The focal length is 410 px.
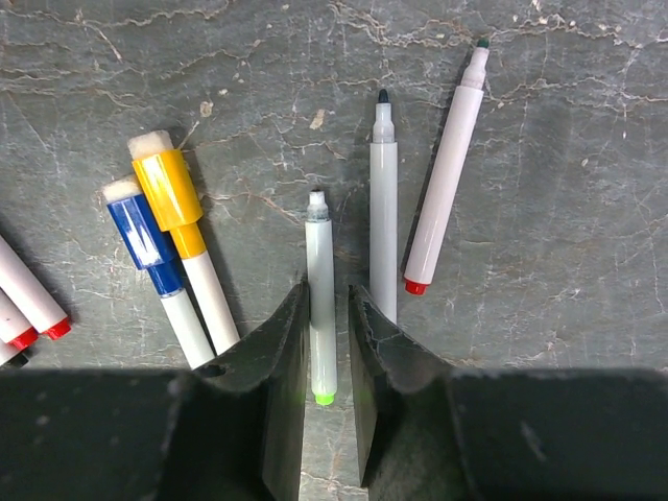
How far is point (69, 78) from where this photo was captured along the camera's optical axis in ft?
0.421

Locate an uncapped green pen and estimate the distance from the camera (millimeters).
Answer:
(319, 271), 141 millimeters

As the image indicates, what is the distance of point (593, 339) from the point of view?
0.164 meters

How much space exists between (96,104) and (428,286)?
130 mm

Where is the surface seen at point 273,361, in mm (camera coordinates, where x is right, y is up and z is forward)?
(-12, -22, 81)

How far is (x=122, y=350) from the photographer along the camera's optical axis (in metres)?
0.156

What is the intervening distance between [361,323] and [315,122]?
0.070 meters

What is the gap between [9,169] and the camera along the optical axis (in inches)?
5.32

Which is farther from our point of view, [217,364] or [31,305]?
[31,305]

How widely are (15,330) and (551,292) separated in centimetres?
19.8

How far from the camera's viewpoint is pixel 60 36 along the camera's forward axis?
12.5 cm

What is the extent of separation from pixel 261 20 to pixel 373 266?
0.088 m

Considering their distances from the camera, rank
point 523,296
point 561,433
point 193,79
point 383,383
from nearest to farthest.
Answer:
1. point 561,433
2. point 383,383
3. point 193,79
4. point 523,296

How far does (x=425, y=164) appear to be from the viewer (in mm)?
141

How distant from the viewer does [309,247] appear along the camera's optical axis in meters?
0.141

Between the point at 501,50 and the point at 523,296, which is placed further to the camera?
the point at 523,296

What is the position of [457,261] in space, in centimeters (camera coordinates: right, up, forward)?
(4.6, -0.4, 15.2)

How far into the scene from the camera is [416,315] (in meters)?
0.157
